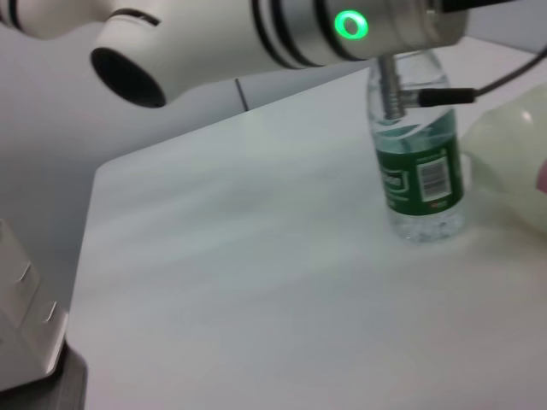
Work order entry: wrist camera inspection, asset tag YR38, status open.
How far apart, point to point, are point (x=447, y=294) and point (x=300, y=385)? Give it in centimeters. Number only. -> 11.6
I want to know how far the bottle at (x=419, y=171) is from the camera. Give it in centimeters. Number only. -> 36.5
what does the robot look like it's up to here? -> It looks like a tabletop handling job, but the exact task isn't clear from this one frame.
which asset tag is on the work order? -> YR38
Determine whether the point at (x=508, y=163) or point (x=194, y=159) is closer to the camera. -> point at (x=508, y=163)
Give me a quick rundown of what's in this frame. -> A white robot arm with a glowing green ring reaches across the top of a white table. A clear plastic bottle with a green label stands beneath it, next to a pale rounded object at the right edge. Part of a grey device shows at the lower left.
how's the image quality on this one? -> It's a bit soft and grainy, though the main objects are still easy to make out.
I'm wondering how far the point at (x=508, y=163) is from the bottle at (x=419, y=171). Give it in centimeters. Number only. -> 10.2
